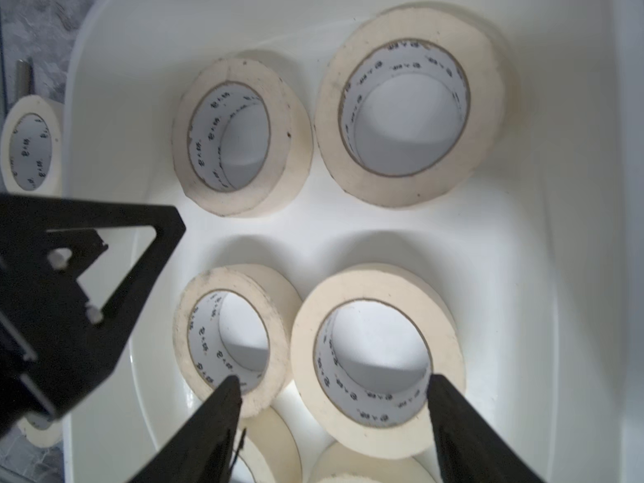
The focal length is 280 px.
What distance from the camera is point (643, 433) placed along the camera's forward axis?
9.4 cm

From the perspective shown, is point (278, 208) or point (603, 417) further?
point (278, 208)

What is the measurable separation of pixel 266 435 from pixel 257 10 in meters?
0.324

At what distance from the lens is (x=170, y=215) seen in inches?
6.21

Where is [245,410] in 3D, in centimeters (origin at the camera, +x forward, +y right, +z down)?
(22.2, -5.9, 12.2)

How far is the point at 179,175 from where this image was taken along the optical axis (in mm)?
241

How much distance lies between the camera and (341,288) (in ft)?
0.613

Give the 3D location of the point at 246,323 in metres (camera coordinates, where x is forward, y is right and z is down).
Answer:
(0.261, -0.069, 0.070)

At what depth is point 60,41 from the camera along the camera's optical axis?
0.348m

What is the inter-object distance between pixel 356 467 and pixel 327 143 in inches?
8.32

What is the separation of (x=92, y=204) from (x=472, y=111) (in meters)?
0.201

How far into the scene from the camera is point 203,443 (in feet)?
0.236

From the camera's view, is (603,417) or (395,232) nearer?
(603,417)

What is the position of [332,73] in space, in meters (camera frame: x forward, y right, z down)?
(0.187, 0.007, -0.107)

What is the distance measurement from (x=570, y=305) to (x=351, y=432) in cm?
14.9

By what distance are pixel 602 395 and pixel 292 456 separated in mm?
221

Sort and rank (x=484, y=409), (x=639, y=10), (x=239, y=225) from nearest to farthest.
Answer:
1. (x=639, y=10)
2. (x=484, y=409)
3. (x=239, y=225)

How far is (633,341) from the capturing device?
3.70 inches

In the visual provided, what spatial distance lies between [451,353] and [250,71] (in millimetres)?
231

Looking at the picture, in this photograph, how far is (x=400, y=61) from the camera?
0.190 meters

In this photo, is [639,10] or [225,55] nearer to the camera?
[639,10]

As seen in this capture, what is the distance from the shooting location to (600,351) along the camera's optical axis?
10.8 centimetres

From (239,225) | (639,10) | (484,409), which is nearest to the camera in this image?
(639,10)
